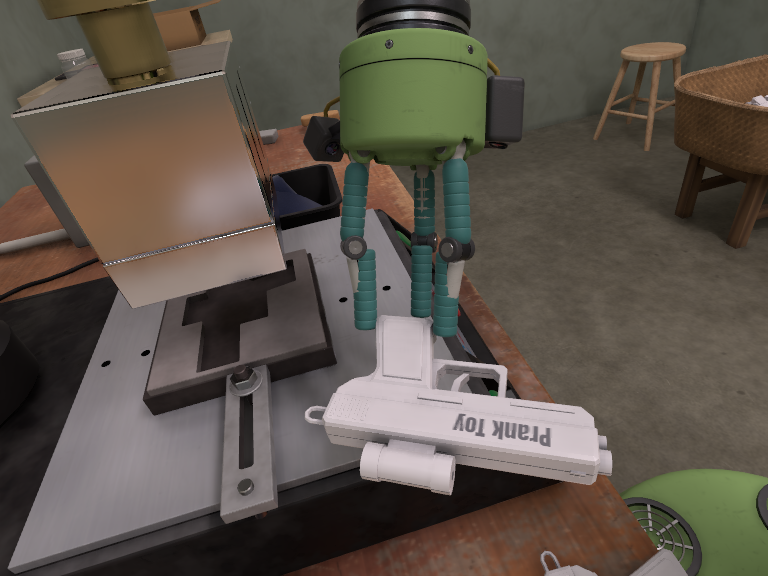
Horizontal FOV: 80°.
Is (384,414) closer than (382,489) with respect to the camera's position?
Yes

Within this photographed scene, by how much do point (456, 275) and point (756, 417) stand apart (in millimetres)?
1294

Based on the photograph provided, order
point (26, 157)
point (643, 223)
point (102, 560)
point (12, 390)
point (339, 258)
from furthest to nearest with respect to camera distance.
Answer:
point (643, 223), point (26, 157), point (339, 258), point (12, 390), point (102, 560)

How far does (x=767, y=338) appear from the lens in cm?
132.6

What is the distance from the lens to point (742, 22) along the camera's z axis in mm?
2505

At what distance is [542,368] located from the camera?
1.36m

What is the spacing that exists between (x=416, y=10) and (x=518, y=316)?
1.42 meters

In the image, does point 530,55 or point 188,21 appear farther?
point 530,55

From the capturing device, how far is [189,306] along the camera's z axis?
430 millimetres

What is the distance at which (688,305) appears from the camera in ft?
4.85

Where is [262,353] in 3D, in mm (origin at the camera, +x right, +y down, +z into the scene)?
(-93, 50, 352)

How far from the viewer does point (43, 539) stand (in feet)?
0.94

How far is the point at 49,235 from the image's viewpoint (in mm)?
815

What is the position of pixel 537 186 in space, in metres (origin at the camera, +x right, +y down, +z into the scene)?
(0.764, -0.505, 2.284)

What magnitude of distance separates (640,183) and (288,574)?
233.8 cm

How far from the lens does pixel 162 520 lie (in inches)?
11.17

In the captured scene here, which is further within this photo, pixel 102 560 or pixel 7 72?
pixel 7 72

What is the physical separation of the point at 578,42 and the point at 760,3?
34.53 inches

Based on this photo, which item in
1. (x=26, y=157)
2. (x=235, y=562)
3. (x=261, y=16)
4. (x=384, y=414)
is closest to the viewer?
(x=384, y=414)

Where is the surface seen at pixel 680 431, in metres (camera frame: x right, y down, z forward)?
(0.735, 0.356, 1.137)

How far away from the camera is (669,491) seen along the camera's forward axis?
2.614 ft

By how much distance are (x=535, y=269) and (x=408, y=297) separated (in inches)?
56.51

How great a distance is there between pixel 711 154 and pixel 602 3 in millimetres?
1540
